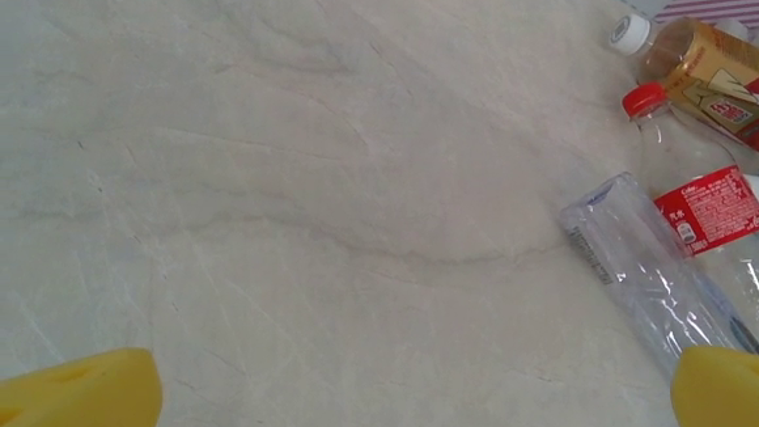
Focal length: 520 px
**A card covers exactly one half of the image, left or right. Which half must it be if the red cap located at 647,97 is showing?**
left

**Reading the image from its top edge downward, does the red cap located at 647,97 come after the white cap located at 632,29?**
yes

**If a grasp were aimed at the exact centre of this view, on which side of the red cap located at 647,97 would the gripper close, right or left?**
left

